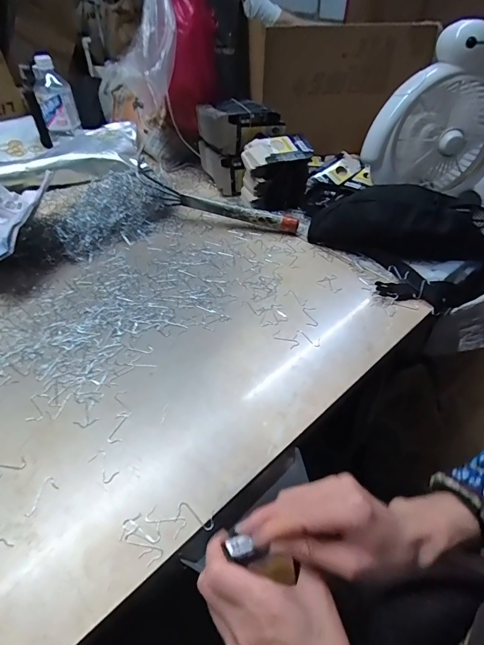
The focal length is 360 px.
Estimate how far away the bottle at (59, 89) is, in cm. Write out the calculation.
Edge pixels: (39, 53), (68, 134)
Physical size ≈ 19.0 cm
Size in the image = √((68 - 39)² + (134 - 53)²) = 86 px
Distance from the camera = focal length × physical size / size in the image = 360 × 19.0 / 86 = 79.5 cm
